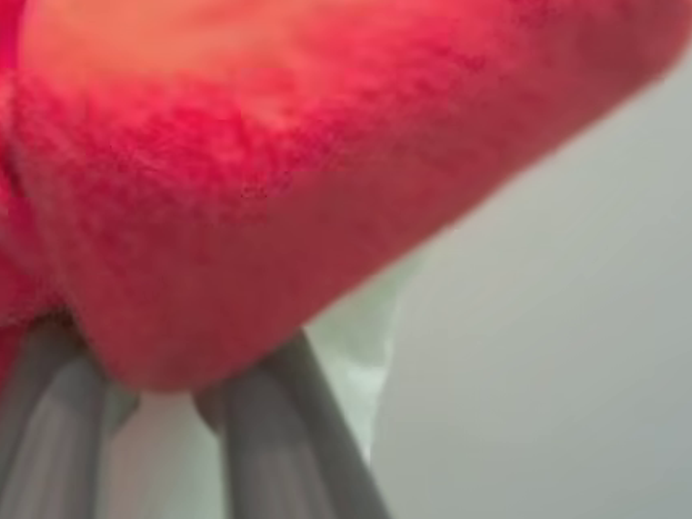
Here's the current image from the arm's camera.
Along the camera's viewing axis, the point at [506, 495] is 67.1 centimetres out.
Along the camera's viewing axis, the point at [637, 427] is 62.8 centimetres out.
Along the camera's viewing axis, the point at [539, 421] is 64.5 centimetres out.
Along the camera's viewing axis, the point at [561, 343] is 62.4 centimetres out.
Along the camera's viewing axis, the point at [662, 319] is 60.2 centimetres out.
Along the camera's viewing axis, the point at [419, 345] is 65.3 centimetres out.
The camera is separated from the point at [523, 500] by 66.8 centimetres.
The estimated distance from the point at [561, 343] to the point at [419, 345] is 9.8 centimetres.
